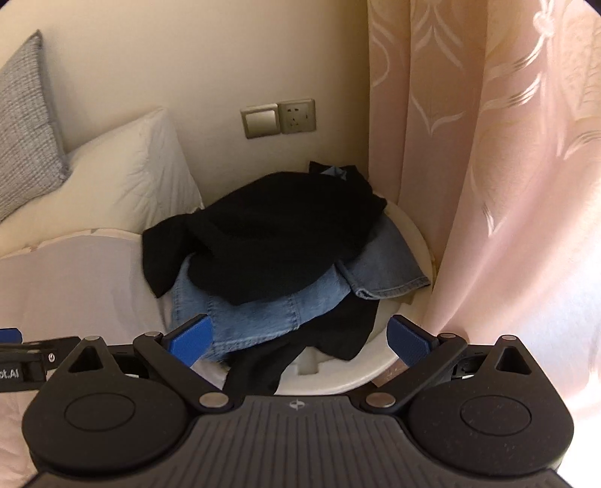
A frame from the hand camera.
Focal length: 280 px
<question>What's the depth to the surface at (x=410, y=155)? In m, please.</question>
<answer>0.458 meters, roughly.</answer>
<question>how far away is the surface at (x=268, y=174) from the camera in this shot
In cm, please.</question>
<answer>Maybe 68.2 centimeters.</answer>
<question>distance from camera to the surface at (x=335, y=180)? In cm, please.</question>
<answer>It's 58.6 centimeters away.</answer>
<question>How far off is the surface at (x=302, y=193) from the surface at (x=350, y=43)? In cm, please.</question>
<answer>Around 37.8 centimeters, point to point.</answer>
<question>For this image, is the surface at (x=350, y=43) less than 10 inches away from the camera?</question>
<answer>no</answer>
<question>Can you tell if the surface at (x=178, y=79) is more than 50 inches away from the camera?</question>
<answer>no</answer>
